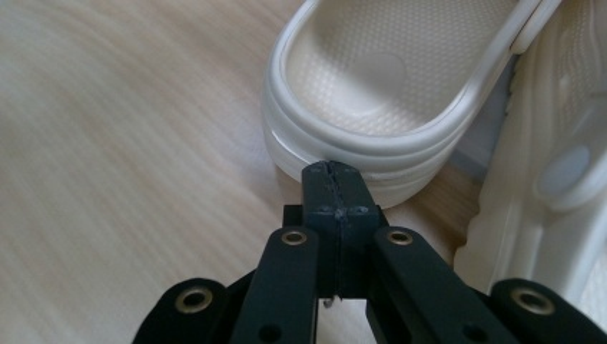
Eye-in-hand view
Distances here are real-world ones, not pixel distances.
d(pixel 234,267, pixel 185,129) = 8.3 cm
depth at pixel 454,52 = 15.0 cm
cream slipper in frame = Yes
